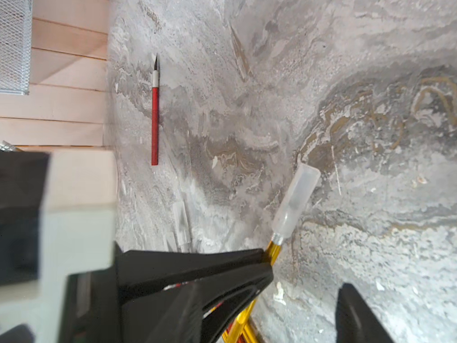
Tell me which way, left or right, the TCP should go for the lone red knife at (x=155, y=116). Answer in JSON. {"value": "left"}
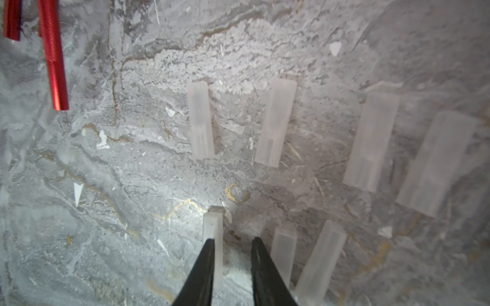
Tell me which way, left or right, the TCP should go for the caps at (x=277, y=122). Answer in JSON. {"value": "right"}
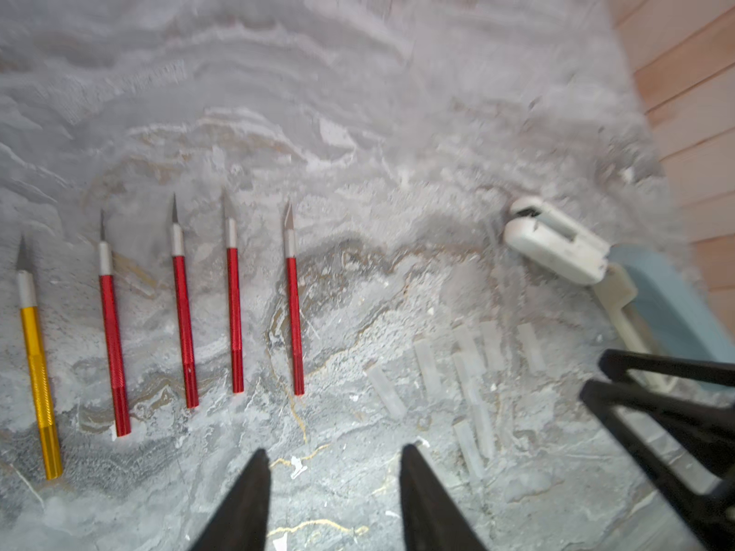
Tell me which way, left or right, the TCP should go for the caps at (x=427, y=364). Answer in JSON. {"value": "right"}
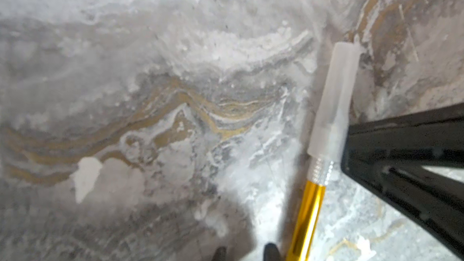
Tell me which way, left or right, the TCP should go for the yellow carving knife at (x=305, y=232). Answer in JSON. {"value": "right"}
